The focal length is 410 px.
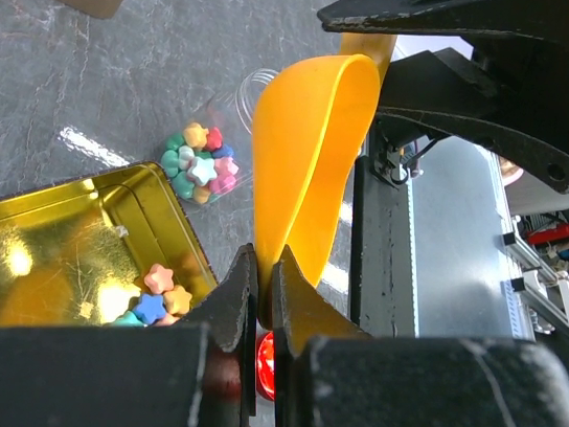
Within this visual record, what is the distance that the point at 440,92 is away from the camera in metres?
0.199

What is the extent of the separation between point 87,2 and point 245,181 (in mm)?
218

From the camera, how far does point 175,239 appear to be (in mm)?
311

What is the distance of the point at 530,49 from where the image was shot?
0.590 feet

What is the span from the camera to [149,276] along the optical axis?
1.002 ft

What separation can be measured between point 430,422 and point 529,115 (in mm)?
191

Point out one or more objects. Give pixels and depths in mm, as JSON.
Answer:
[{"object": "yellow plastic scoop", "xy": [313, 160], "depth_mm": 130}]

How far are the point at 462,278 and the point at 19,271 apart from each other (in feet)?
2.234

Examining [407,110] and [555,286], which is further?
[555,286]

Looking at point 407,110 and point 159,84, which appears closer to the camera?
point 407,110

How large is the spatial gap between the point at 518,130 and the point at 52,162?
0.300 metres

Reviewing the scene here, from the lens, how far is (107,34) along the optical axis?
14.56 inches

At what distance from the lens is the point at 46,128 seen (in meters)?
0.303

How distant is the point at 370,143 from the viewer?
0.645 metres

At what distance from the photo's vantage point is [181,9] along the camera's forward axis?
451mm

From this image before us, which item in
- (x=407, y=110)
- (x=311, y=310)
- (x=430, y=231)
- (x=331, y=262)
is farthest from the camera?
(x=430, y=231)

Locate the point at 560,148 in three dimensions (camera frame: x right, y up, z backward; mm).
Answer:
(114, 27, -171)

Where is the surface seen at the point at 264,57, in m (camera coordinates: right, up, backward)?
(-0.027, 0.206, -0.533)
